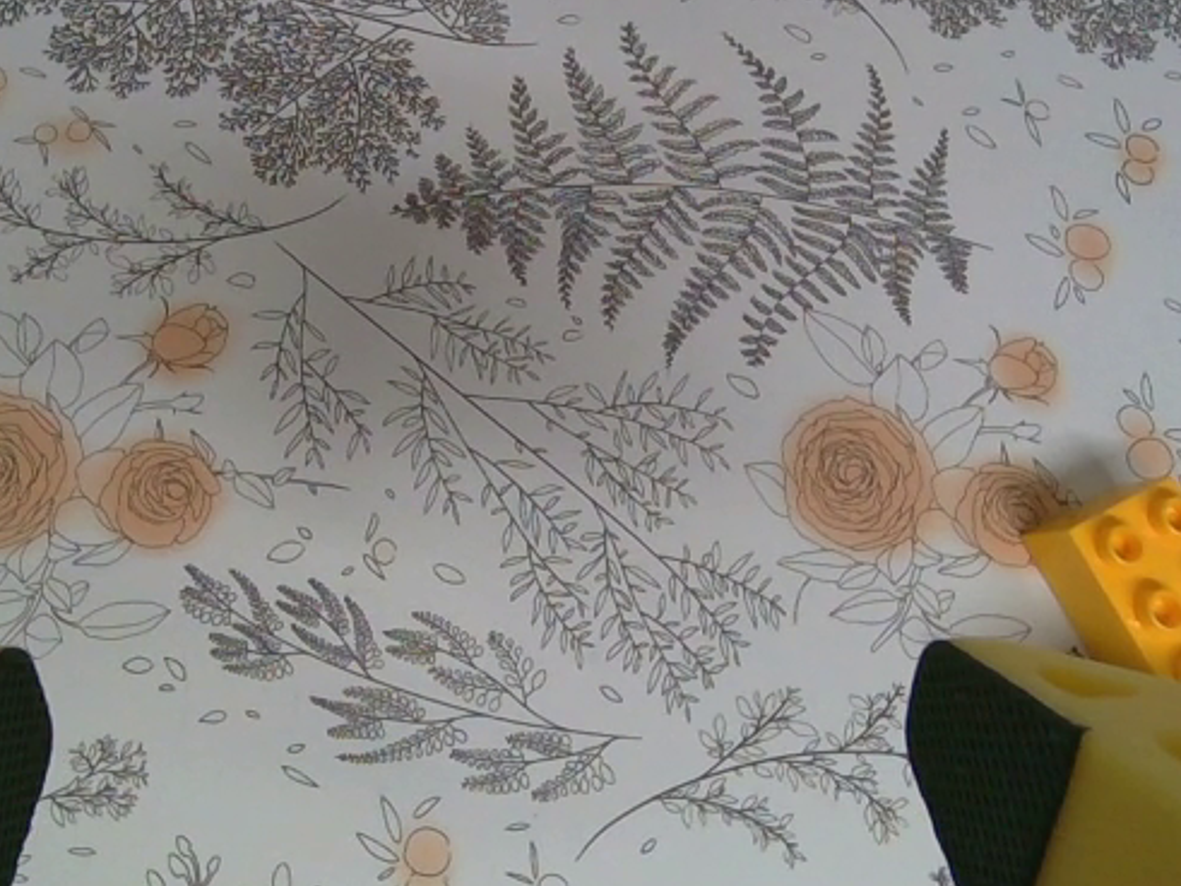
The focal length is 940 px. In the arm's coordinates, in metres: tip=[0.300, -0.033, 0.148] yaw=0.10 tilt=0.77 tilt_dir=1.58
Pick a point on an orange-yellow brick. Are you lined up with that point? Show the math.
Orange-yellow brick: at (1148, 571)
Where the gripper would land if lowered straight down: (429, 665)
Error right in the image: about 0.168 m
Error up in the image: about 0.018 m
Image right, in the arm's axes = (cos(yaw), sin(yaw)) = (cos(0.10), sin(0.10)) = (0.995, 0.100)
Image up, in the arm's axes = (-sin(yaw), cos(yaw)) = (-0.100, 0.995)
Move = error right * image right + error up * image up = 0.168 * (0.995, 0.100) + 0.018 * (-0.100, 0.995) = (0.165, 0.035) m
New position = tip + move = (0.300, -0.033) + (0.165, 0.035) = (0.465, 0.002) m
Distance to move = sqrt(0.165^2 + 0.035^2) = 0.169 m
Lined up (within 0.02 m)? 0.169 >= 0.02, so no
